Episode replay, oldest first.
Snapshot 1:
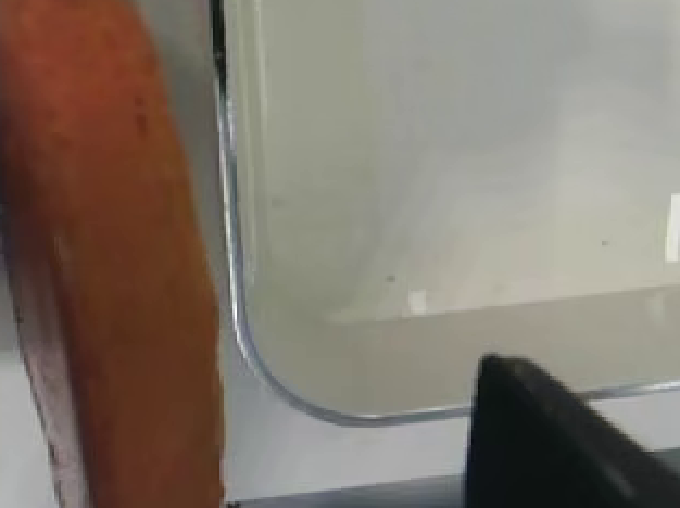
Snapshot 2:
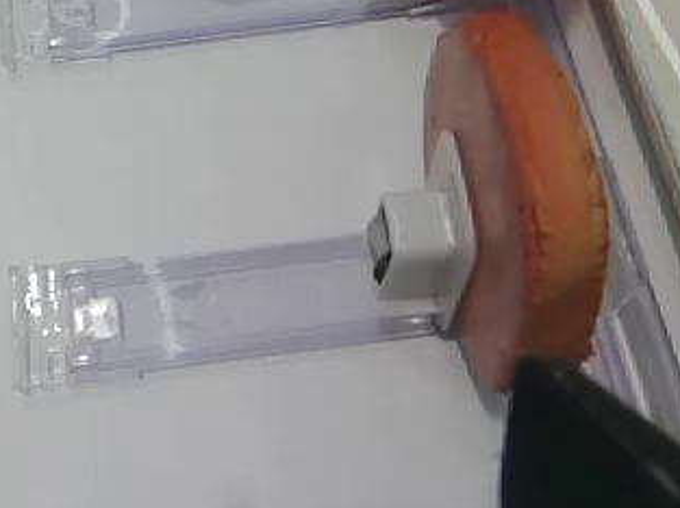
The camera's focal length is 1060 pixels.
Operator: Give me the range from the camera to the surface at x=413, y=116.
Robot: 13.9 in
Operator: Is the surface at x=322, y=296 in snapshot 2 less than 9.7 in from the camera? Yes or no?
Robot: no
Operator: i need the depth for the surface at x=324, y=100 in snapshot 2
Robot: 13.9 in
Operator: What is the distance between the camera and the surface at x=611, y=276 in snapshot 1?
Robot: 9.8 in
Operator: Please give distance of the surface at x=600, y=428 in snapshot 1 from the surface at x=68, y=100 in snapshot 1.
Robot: 2.7 in
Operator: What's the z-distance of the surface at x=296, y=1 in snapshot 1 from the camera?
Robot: 8.1 in
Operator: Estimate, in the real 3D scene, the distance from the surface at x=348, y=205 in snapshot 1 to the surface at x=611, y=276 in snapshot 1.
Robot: 2.5 in
